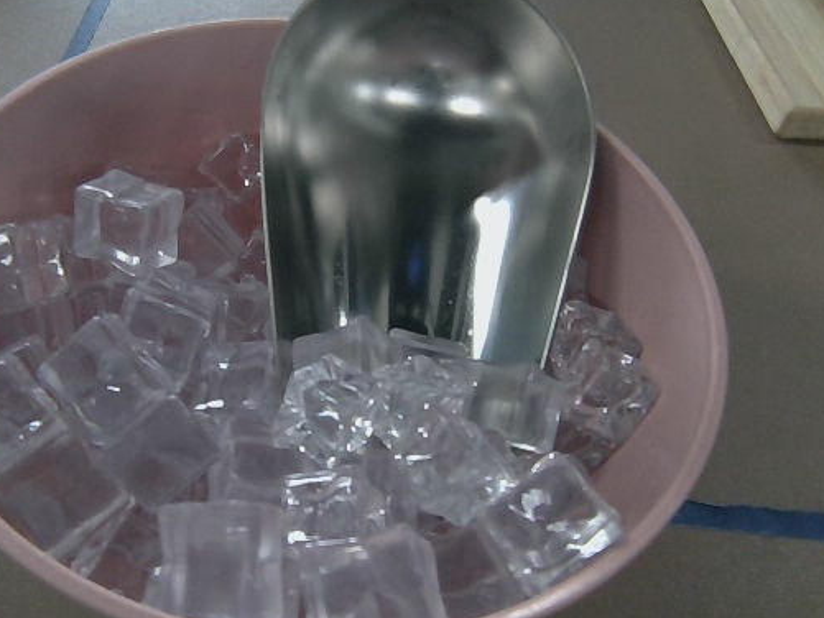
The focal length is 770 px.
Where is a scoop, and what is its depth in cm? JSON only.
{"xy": [430, 137], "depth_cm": 21.8}
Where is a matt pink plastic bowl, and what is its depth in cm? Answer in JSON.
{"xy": [145, 104], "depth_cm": 25.5}
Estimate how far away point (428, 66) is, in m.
0.215
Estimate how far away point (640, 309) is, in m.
0.219
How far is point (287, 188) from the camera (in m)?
0.224
